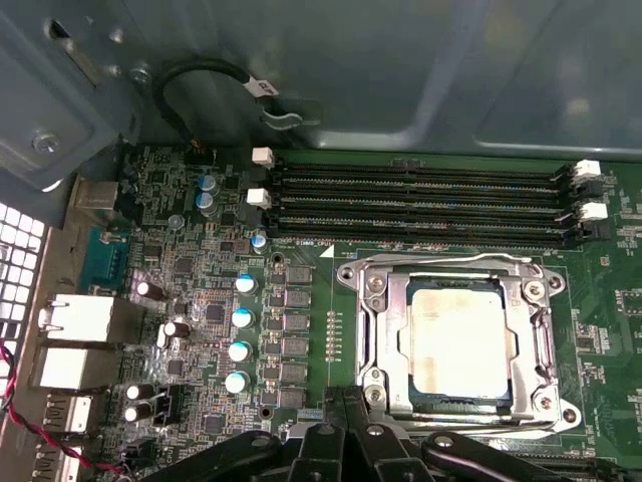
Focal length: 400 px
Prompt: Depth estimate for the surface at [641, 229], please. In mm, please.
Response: around 186 mm

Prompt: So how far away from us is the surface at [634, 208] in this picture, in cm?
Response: around 18.9 cm

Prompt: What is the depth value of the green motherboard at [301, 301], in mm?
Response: around 171 mm

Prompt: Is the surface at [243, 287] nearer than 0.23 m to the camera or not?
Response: yes

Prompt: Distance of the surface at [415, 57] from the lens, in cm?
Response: around 14.2 cm

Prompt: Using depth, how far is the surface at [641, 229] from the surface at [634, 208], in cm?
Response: around 1.1 cm

